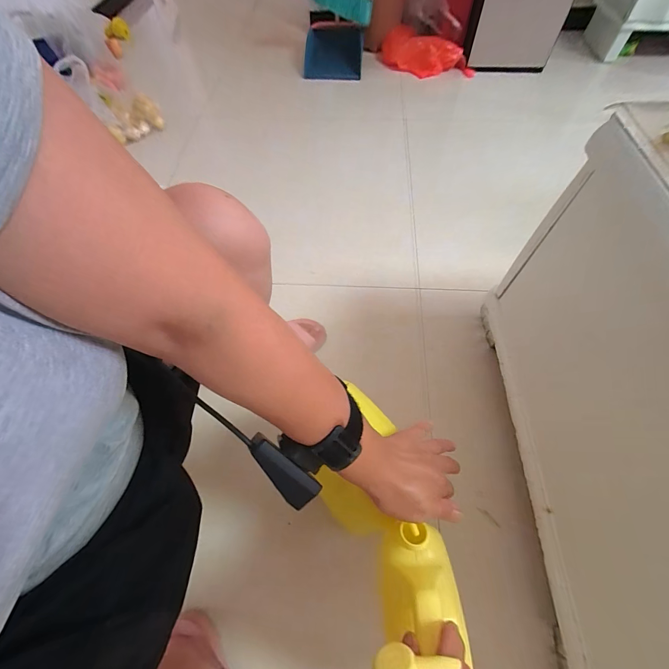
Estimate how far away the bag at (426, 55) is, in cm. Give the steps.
Edges: (381, 43), (474, 73)
Real size ≈ 39.0 cm
Apparent size = √((474 - 381)² + (73 - 43)²) = 98 px
Focal length ≈ 320 px
Depth = focal length × real size / apparent size = 320 × 39.0 / 98 = 127.3 cm
